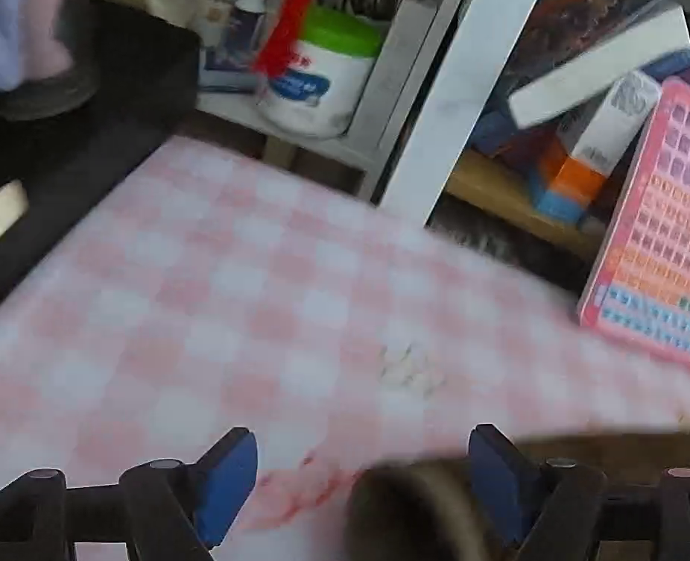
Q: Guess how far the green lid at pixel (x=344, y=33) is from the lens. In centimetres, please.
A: 38.2 cm
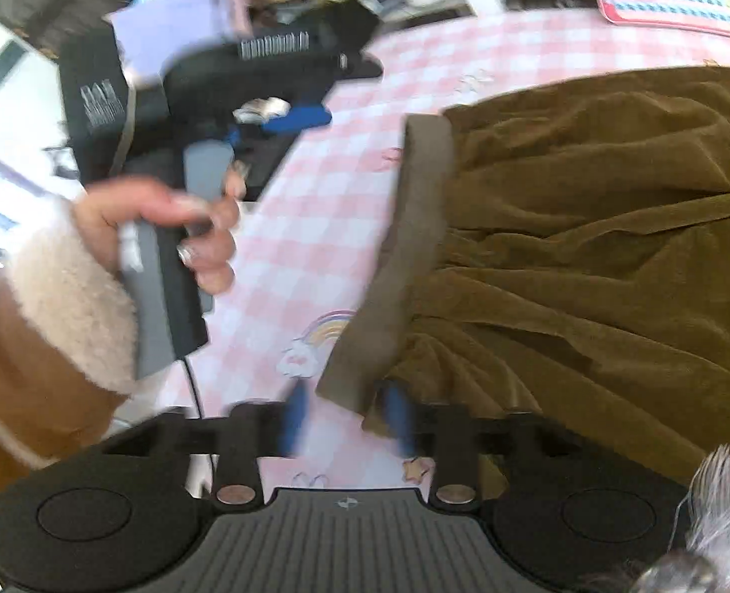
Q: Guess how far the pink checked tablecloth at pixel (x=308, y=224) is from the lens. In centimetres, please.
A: 37.5 cm
